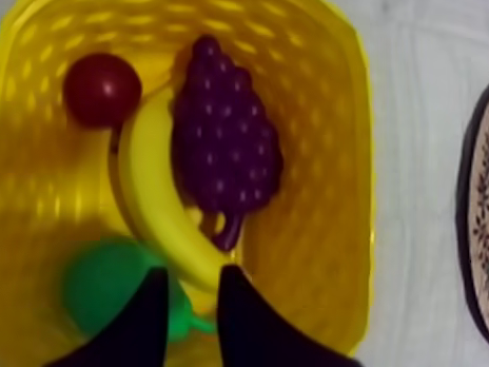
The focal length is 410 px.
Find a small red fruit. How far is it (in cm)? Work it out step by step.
Pixel: (101, 90)
Edge pixels: (63, 88), (142, 94)
Size in the image = sqrt((142 - 63)^2 + (94 - 88)^2) = 79 px
Real size: about 5.3 cm
Distance = focal length * real size / size in the image = 410 * 5.3 / 79 = 27.5 cm
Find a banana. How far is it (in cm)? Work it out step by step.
Pixel: (151, 192)
Edge pixels: (135, 114), (194, 287)
Size in the image = sqrt((194 - 135)^2 + (287 - 114)^2) = 183 px
Real size: about 11.9 cm
Distance = focal length * real size / size in the image = 410 * 11.9 / 183 = 26.7 cm
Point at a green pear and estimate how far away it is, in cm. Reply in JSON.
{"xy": [101, 288], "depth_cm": 23.1}
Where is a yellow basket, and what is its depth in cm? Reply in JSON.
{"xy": [327, 181], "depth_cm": 23.0}
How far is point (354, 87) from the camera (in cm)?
20.7
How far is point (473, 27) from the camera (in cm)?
31.8
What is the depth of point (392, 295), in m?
0.291
